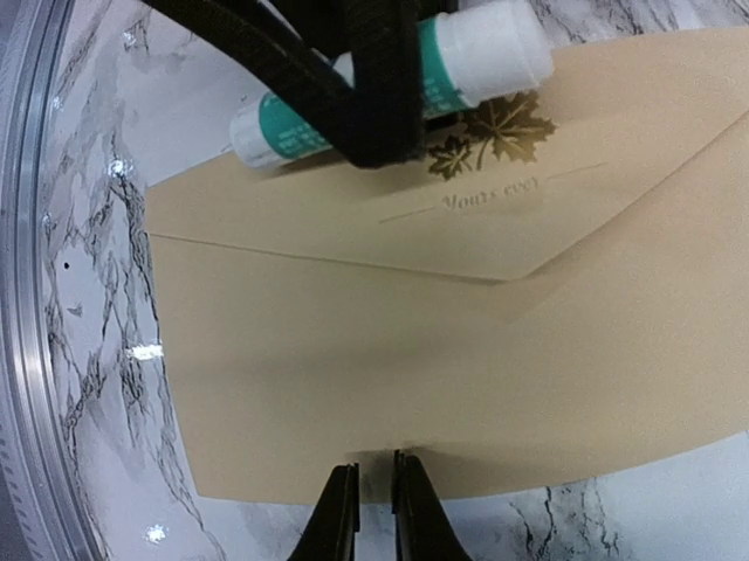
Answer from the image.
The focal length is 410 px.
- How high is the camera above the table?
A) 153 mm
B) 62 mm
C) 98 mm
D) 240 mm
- C
